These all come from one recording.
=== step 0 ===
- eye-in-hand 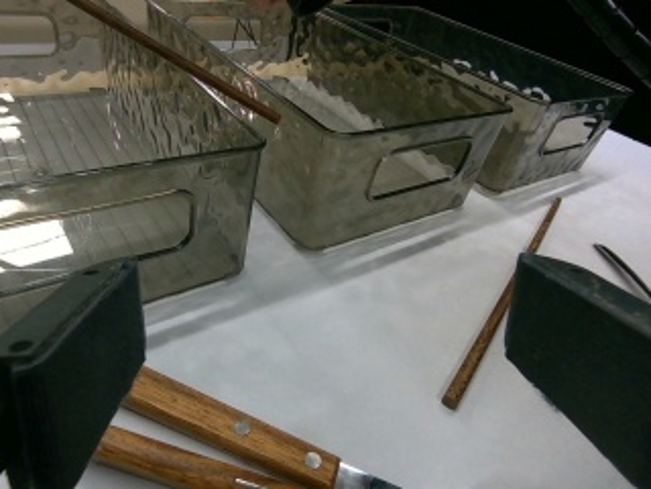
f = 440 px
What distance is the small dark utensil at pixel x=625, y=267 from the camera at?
~309 mm.
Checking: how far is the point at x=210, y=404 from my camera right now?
~162 mm.
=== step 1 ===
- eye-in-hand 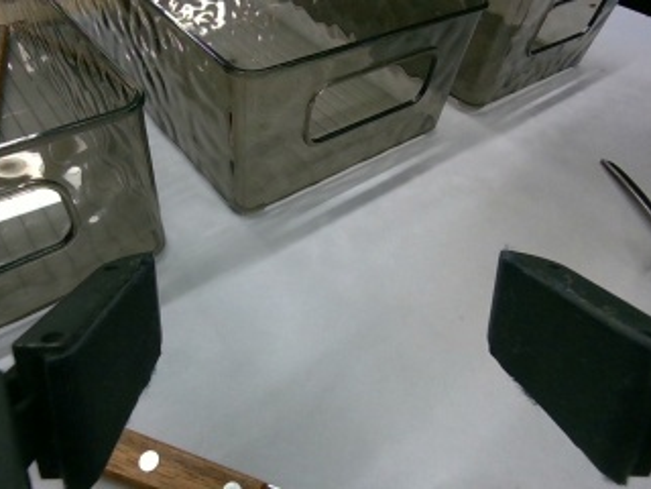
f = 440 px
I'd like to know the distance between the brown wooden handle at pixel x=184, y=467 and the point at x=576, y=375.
~112 mm.
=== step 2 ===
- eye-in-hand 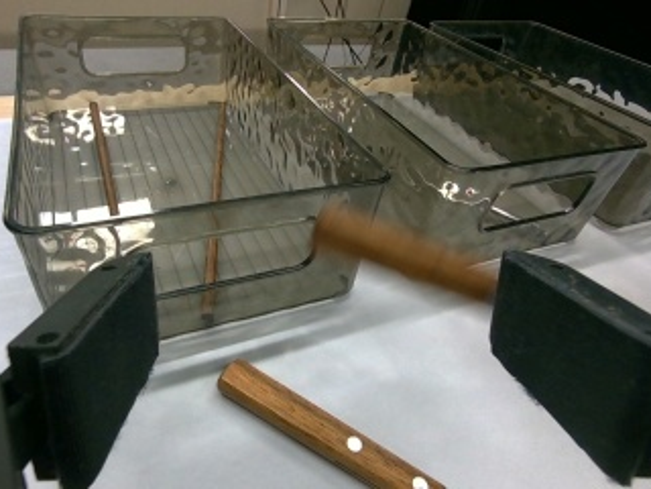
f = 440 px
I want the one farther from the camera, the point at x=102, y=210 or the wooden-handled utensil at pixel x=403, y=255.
The point at x=102, y=210.
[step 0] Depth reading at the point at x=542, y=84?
~445 mm.
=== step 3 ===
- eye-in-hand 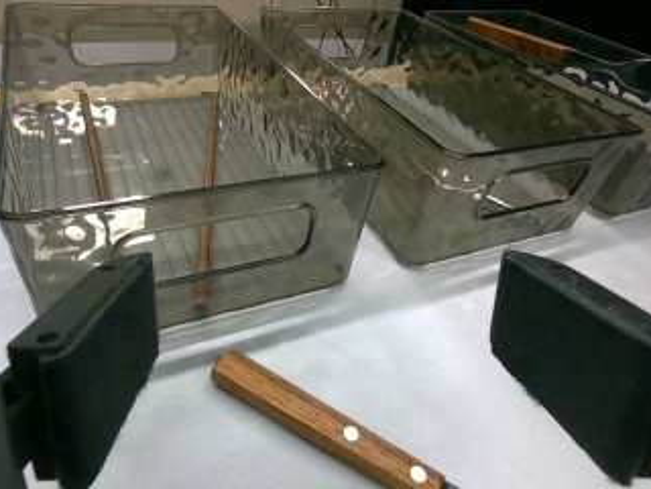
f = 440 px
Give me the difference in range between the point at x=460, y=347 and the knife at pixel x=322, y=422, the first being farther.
~55 mm.
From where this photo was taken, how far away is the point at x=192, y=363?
~192 mm.
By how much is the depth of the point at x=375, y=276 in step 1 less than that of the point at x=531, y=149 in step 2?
149 mm.
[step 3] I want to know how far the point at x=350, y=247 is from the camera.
~225 mm.
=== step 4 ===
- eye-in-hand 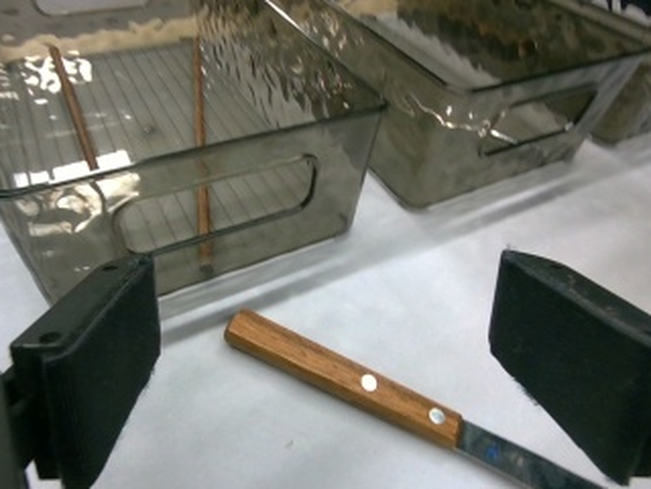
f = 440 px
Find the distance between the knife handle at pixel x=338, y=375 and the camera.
~174 mm.
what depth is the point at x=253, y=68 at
~293 mm.
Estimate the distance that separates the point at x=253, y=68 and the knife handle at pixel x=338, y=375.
~214 mm.
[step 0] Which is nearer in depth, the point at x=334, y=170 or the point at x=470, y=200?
The point at x=334, y=170.
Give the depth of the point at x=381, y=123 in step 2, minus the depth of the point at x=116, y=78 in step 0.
-77 mm.
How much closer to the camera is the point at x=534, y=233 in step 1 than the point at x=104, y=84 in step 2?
118 mm.
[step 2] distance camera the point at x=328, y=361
~213 mm.
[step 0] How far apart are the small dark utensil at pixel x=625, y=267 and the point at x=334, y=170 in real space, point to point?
~219 mm.
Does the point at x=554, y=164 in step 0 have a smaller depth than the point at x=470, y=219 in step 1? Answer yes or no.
No.
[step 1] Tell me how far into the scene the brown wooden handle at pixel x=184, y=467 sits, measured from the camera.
~132 mm.
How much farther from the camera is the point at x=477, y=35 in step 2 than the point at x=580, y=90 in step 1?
149 mm.
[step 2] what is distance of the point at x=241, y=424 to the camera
~180 mm.
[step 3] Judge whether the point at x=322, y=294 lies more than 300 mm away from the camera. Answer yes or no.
No.
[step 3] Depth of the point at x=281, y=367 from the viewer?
~198 mm.
